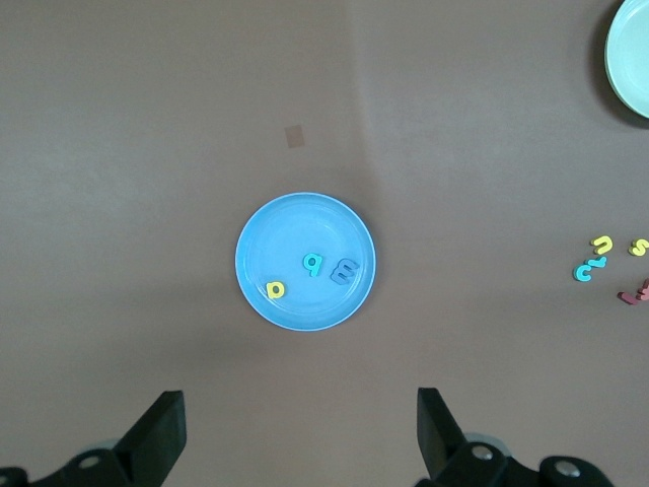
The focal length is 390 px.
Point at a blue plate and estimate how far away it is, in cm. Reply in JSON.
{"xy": [305, 261], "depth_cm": 56.8}
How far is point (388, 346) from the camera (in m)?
0.59
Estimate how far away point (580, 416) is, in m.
0.60
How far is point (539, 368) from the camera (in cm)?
59.3
